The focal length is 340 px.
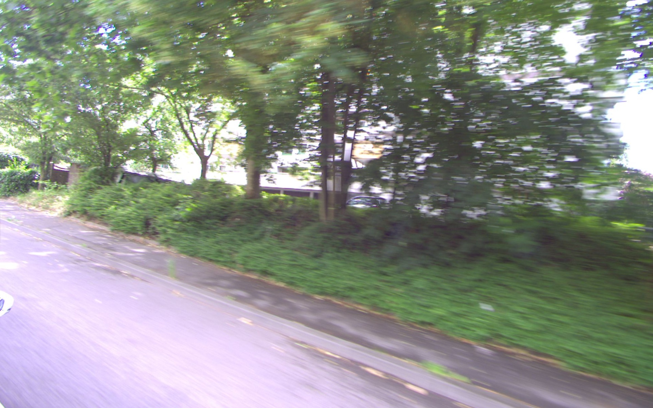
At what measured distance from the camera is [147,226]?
9.68 metres

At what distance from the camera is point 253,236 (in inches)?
331

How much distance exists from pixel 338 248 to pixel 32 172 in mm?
17237

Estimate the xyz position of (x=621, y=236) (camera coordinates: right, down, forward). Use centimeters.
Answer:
(540, 42, 618)

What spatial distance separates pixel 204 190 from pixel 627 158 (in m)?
10.6

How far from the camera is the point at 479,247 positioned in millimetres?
6553

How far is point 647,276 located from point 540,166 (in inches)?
126

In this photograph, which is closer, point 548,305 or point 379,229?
point 548,305

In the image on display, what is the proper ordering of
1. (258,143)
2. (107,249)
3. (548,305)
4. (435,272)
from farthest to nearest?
(258,143) → (107,249) → (435,272) → (548,305)

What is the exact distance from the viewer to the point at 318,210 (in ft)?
32.6

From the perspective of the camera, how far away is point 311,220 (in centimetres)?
937

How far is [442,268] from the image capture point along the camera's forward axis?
6497 millimetres

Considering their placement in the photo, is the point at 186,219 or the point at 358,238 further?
the point at 186,219

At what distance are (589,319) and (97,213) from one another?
498 inches

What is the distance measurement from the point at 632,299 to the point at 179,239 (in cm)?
891

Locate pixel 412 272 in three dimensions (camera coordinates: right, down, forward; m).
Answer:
(1.53, 1.02, 6.04)

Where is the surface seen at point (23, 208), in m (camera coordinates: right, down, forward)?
(-12.32, -0.20, 13.60)

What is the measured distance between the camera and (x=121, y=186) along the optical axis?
11468 millimetres

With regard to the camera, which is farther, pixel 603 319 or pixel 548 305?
pixel 548 305

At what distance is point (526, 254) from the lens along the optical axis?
6277mm

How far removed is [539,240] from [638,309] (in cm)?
177

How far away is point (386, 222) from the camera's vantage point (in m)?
7.22

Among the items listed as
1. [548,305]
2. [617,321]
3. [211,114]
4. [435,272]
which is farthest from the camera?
[211,114]
